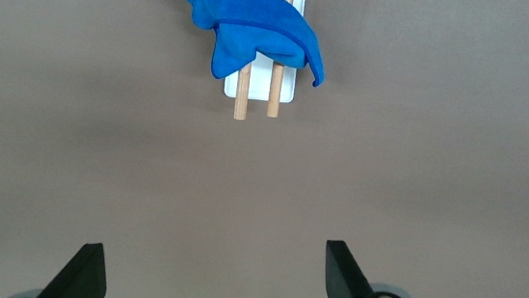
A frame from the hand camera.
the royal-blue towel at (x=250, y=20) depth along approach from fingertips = 24.4 cm
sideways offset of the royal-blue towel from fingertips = 1.9 cm right
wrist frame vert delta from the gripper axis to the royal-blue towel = 13.3 cm up
